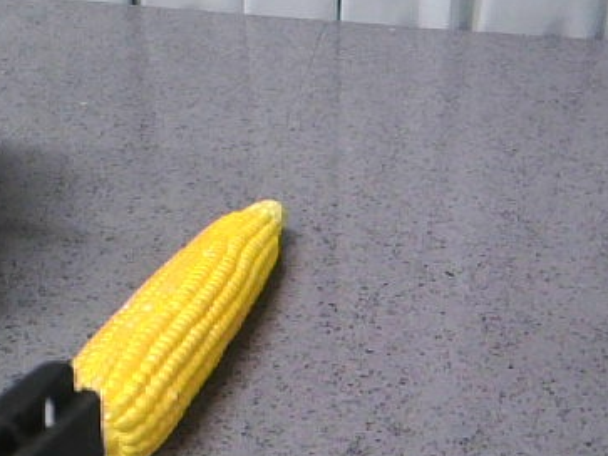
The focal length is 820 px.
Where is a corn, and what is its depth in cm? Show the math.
Location: (181, 324)
Edge pixels: (134, 294), (222, 356)
Apparent size = sqrt((222 - 134)^2 + (356 - 294)^2) = 108 px
Real size: about 4.9 cm
Distance from the camera = focal length * real size / apparent size = 820 * 4.9 / 108 = 37.2 cm
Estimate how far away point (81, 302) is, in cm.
43.9
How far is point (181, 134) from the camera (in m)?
0.589
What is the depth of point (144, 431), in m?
0.332
